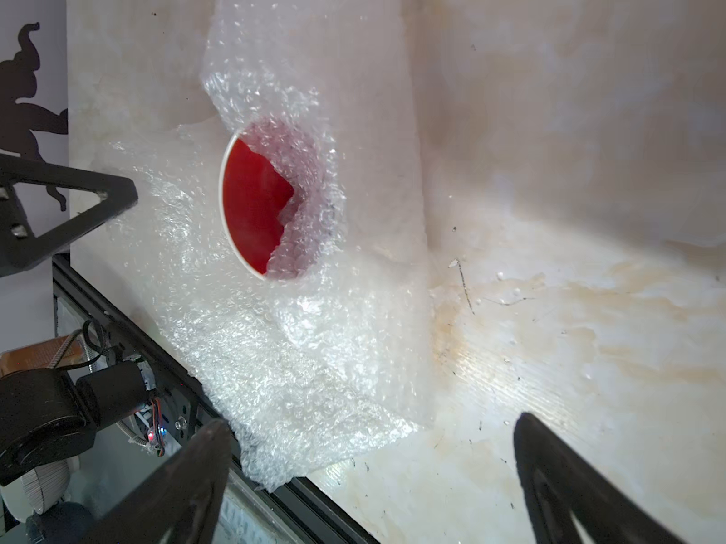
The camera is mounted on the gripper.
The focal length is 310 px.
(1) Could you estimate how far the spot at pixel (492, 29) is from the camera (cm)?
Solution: 17.1cm
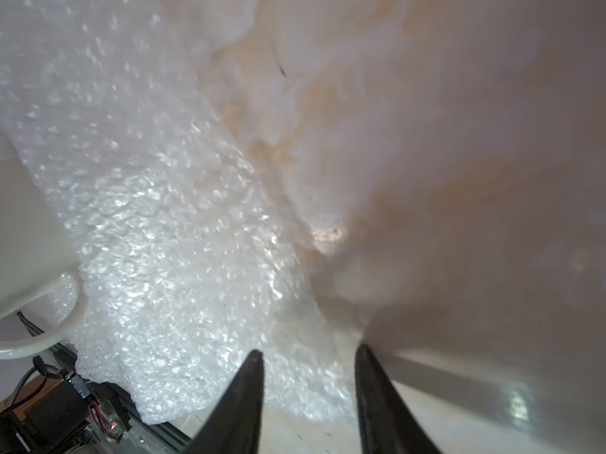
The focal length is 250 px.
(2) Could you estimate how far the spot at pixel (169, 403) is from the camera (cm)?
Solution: 20.0cm
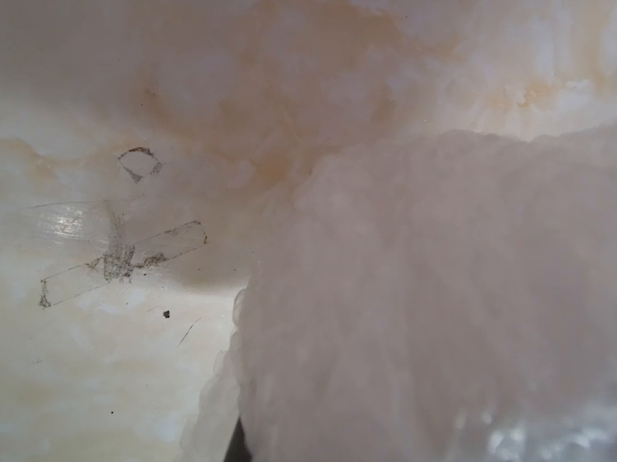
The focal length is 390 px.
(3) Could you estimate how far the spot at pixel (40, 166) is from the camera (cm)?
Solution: 12.5cm
